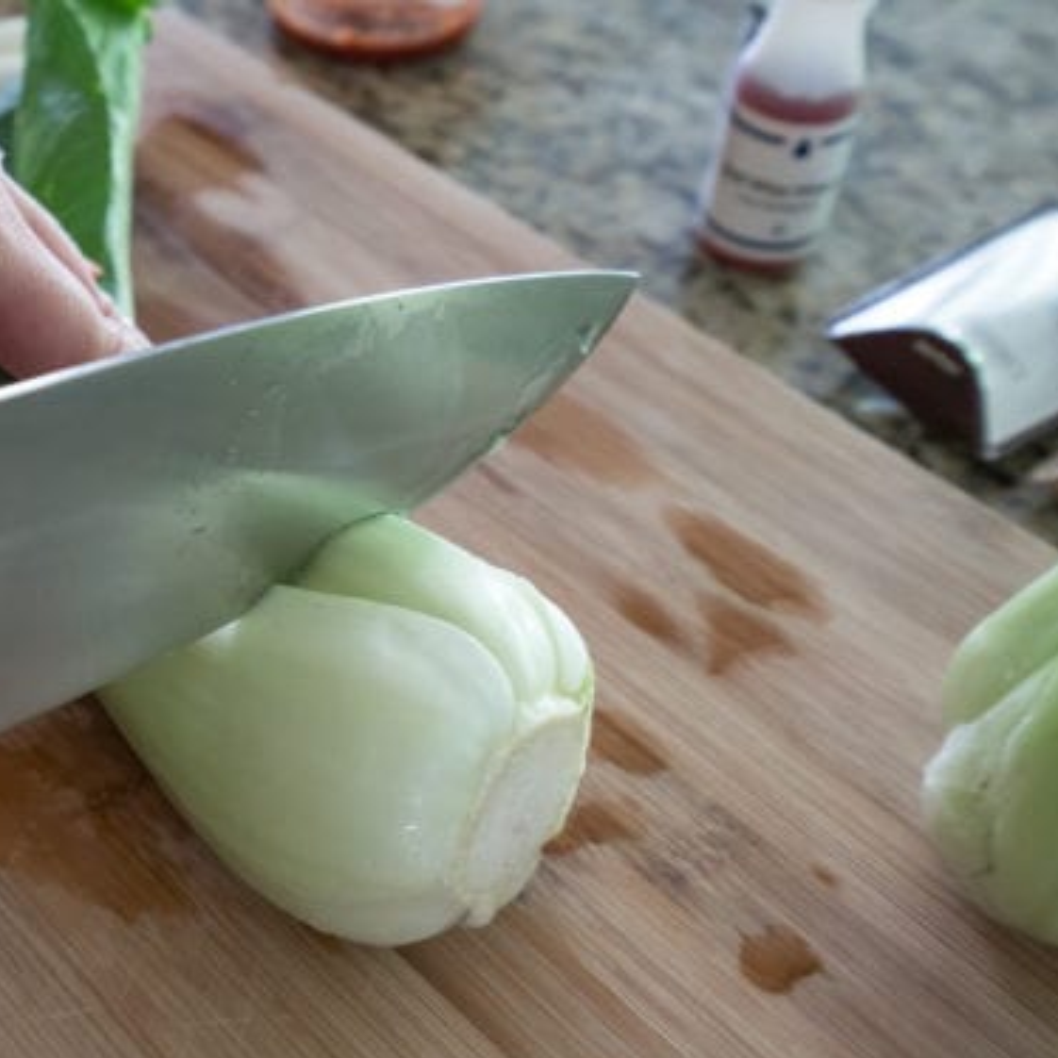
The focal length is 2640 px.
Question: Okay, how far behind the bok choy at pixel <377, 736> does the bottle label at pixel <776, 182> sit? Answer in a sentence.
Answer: Measured from the camera, the bottle label at pixel <776, 182> sits behind the bok choy at pixel <377, 736> by 139 mm.

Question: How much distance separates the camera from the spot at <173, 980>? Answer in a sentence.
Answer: From the viewpoint of this photo, the spot at <173, 980> is 456 mm away.

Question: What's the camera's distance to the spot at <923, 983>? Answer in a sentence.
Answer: Along the camera's viewing axis, the spot at <923, 983> is 463 mm out.

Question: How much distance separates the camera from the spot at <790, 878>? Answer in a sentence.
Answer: The spot at <790, 878> has a depth from the camera of 475 mm.

